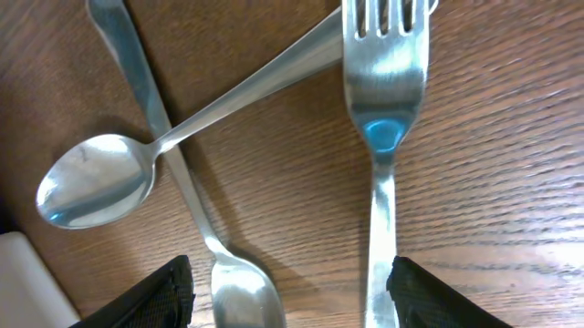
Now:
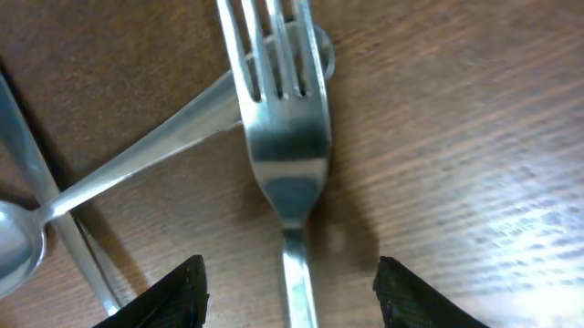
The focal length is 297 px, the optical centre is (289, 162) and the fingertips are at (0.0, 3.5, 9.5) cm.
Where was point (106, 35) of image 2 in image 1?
out of view
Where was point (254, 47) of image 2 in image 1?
out of view
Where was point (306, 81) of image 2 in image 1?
[411, 16]
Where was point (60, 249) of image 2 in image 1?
[166, 181]
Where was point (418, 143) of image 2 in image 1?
[521, 80]
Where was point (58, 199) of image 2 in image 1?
[170, 134]
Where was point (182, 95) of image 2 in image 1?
[285, 37]
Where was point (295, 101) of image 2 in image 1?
[397, 39]
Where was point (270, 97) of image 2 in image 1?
[374, 34]
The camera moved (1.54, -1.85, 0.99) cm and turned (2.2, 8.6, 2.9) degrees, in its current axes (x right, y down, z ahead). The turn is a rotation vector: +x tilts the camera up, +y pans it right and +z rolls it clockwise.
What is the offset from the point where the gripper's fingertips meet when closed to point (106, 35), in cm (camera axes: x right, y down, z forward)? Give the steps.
In image 1: out of view, so can't triangulate
Estimated depth ~ 9.4 cm
Right of the camera = (x - centre x) * depth / focal length = (106 - 289) * 9.4 / 297 = -5.8 cm
Down from the camera = (y - centre y) * depth / focal length = (35 - 162) * 9.4 / 297 = -4.0 cm
From the fingertips = (right, down, depth) - fingertips = (-5.8, -4.0, 9.4) - (0.0, 3.5, 9.5) = (-5.8, -7.5, -0.1) cm
Between the fingers? no
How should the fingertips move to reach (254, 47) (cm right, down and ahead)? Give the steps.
In image 1: out of view, so can't triangulate
Estimated depth ~ 8.2 cm
Right of the camera = (x - centre x) * depth / focal length = (254 - 289) * 8.2 / 297 = -1.0 cm
Down from the camera = (y - centre y) * depth / focal length = (47 - 162) * 8.2 / 297 = -3.2 cm
From the fingertips = (right, down, depth) - fingertips = (-1.0, -3.2, 8.2) - (0.0, 3.5, 9.5) = (-1.0, -6.7, -1.3) cm
Between the fingers? no
